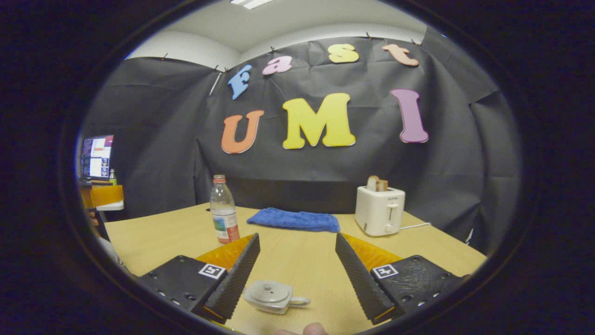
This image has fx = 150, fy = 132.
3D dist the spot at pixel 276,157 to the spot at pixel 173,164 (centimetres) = 76.3
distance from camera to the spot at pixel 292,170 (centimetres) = 70.9
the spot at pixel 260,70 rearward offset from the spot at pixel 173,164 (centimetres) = 11.5
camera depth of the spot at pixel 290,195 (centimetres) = 71.0
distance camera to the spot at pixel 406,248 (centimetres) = 27.5
